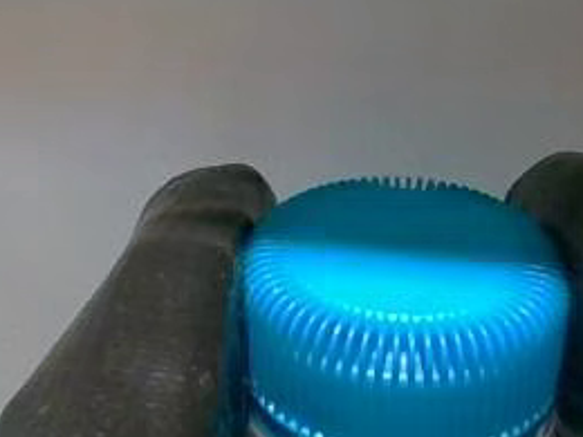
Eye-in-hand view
nearest pick (the spot at pixel <546, 184>, the spot at pixel <191, 433>) - the spot at pixel <191, 433>
the spot at pixel <514, 335> z-depth - 7.0 cm
the spot at pixel <559, 265> observed depth - 7.8 cm
the spot at pixel <281, 274> z distance from camera - 7.6 cm
the spot at pixel <498, 415> distance from lens - 7.2 cm
lens-to-spot at pixel <140, 366> distance - 6.3 cm
point-to-point distance the spot at pixel <498, 415>–the spot at pixel <140, 366> - 2.8 cm
